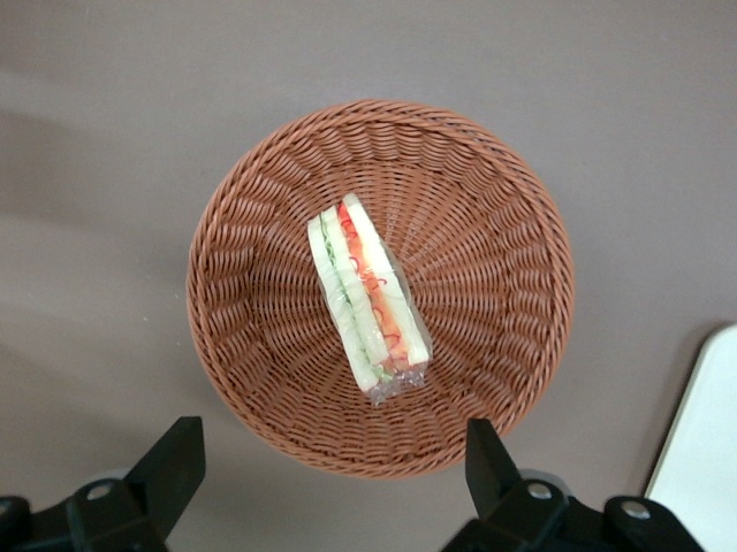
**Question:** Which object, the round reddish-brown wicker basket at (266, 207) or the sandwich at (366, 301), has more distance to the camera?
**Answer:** The round reddish-brown wicker basket, I'd say.

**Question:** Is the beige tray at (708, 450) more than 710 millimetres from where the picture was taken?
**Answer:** No

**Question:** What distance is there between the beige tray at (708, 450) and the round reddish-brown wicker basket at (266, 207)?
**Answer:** Close to 455 millimetres.

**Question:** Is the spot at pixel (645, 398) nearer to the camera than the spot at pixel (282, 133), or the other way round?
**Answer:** Closer: the spot at pixel (282, 133)

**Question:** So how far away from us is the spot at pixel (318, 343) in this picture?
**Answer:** 384 millimetres from the camera.

